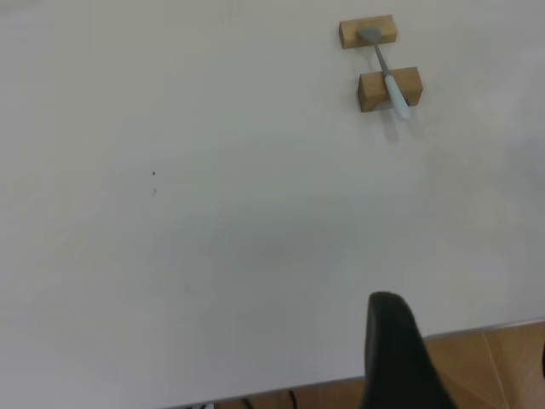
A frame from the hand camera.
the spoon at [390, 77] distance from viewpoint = 537 millimeters
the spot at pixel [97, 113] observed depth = 591 millimeters
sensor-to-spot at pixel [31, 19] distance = 661 millimeters
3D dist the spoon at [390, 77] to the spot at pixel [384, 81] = 16 millimeters
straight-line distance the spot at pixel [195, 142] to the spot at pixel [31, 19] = 292 millimeters
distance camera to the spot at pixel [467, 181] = 530 millimeters
